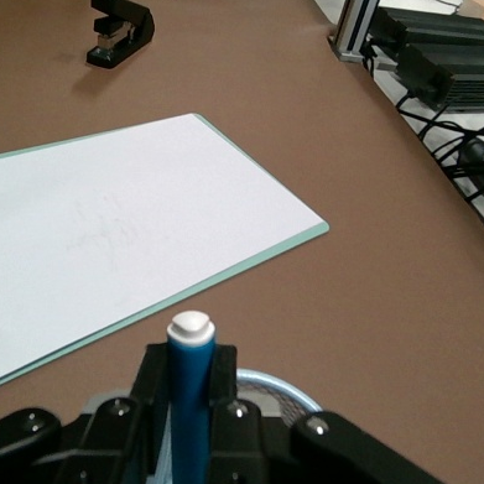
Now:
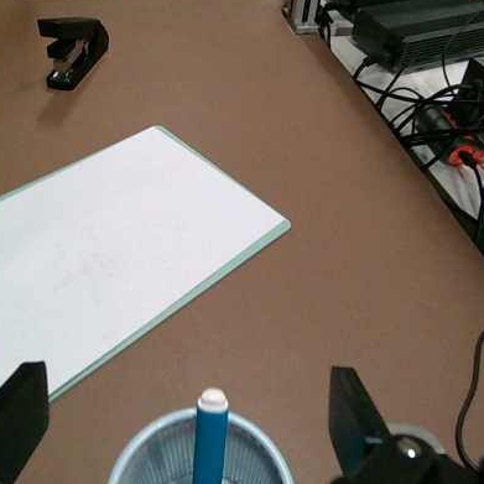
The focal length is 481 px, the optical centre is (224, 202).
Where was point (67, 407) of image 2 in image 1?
[65, 372]
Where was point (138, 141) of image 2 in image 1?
[174, 124]
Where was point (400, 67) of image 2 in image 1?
[444, 104]
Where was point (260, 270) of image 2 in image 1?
[294, 266]
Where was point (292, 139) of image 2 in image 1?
[333, 149]
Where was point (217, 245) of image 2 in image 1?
[249, 234]
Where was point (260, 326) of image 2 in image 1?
[292, 322]
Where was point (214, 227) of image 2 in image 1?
[248, 216]
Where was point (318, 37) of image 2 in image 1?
[362, 67]
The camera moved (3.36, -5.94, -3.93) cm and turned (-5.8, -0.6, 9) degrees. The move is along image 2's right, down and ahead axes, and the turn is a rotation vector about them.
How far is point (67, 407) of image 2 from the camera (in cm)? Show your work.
Match in image 1: (65, 372)
Lens distortion: small
Without the rotation = (65, 372) rotated by (5.8, 0.6, -9) degrees = (99, 340)
Disparity in y = 340 - 407 = -67 px
Pixels from centre = 340 - 202 = 138 px
Depth = (focal length * move down - pixels from centre * move ahead) / disparity = (481 * (-5.94) - 138 * (-3.93)) / (-67) = (-2857.14 - (-542.34)) / (-67) = -2314.8 / (-67) = 34.5 cm
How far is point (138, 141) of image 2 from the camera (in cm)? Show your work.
Match in image 1: (174, 124)
Lens distortion: small
Without the rotation = (174, 124) rotated by (5.8, 0.6, -9) degrees = (162, 82)
Disparity in y = 82 - 141 = -59 px
Pixels from centre = 82 - 202 = -120 px
Depth = (focal length * move down - pixels from centre * move ahead) / disparity = (481 * (-5.94) - (-120) * (-3.93)) / (-59) = (-2857.14 - 471.6) / (-59) = -3328.74 / (-59) = 56.4 cm
